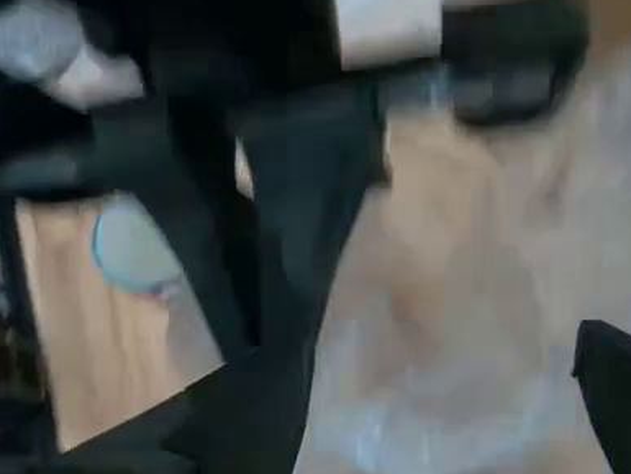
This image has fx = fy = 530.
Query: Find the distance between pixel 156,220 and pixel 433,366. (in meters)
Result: 0.231
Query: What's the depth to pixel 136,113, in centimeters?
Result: 14.5
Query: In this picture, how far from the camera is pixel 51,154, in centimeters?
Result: 16.9
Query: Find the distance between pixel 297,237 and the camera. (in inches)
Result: 5.6
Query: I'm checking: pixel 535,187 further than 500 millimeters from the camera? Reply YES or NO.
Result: NO
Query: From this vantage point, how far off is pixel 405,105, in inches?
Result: 6.2
